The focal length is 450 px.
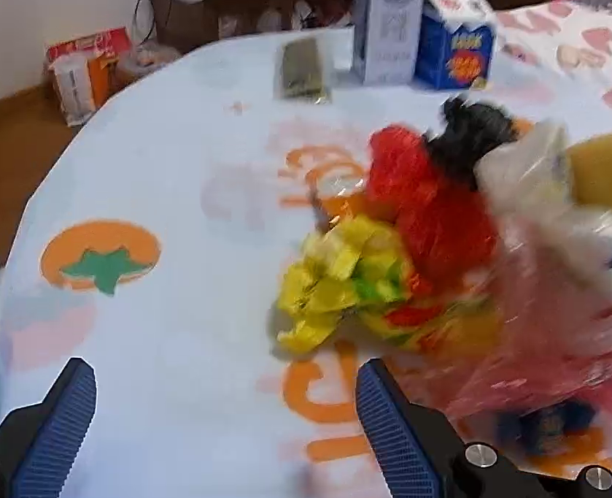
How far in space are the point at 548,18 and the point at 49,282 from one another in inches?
50.13

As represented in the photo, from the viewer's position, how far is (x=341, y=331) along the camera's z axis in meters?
0.20

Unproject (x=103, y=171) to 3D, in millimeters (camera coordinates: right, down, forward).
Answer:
(-131, -51, 271)

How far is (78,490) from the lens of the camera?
0.13 m

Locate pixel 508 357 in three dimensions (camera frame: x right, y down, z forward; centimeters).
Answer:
(6.8, 3.5, 13.6)

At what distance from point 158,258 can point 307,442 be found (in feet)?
0.39

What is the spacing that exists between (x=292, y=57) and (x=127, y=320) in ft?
1.05

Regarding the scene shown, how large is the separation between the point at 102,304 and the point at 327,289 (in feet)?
0.34

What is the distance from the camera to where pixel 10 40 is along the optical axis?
4.781 feet

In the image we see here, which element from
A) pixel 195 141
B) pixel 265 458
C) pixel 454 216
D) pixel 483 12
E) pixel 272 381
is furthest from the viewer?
pixel 483 12

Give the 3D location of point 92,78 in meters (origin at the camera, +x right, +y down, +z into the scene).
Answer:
(-0.770, -0.642, 1.446)

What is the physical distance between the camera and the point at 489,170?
13.7 centimetres

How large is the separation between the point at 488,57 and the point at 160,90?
32.6 centimetres

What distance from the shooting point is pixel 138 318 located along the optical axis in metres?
0.19

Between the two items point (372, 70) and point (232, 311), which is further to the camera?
point (372, 70)

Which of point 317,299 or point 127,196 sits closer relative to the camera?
point 317,299

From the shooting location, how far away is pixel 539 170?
12.8 cm

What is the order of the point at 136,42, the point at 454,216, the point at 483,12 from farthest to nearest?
1. the point at 136,42
2. the point at 483,12
3. the point at 454,216

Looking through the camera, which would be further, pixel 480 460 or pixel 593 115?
pixel 593 115

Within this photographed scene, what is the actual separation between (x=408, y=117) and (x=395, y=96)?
0.04 m

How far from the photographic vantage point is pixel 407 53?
0.40m

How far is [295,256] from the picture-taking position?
234 millimetres

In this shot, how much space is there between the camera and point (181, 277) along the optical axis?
0.694 feet
